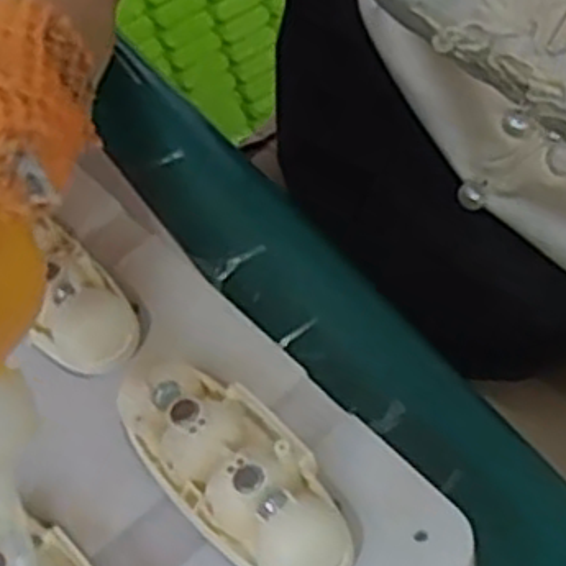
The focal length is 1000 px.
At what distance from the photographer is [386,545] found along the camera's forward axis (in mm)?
195

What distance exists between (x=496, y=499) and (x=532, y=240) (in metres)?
0.128

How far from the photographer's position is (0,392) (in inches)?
6.08

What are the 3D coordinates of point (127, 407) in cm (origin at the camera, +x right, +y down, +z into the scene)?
(-3.3, 2.7, 21.6)

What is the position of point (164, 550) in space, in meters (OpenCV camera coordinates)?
(-0.024, 0.054, 0.204)

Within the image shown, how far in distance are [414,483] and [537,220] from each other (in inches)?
5.91

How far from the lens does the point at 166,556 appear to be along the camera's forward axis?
0.667 feet

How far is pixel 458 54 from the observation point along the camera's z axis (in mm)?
290

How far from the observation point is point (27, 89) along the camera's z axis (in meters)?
0.141

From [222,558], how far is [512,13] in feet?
0.546

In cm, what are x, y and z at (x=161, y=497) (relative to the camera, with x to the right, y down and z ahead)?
(-2.5, 4.5, 21.2)

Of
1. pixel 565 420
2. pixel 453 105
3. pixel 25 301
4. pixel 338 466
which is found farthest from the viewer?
pixel 565 420

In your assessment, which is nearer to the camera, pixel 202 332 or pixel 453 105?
pixel 202 332

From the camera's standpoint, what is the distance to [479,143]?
13.53 inches

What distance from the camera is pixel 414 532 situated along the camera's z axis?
19.6 centimetres

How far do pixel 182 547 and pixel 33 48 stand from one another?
10.5cm

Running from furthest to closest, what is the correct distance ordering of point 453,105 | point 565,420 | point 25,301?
point 565,420, point 453,105, point 25,301

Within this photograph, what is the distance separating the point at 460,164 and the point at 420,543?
0.571 feet

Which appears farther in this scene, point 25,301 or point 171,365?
point 171,365

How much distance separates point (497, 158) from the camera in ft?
1.114

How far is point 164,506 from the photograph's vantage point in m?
0.212

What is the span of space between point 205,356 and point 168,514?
35 millimetres

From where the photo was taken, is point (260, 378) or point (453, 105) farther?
point (453, 105)
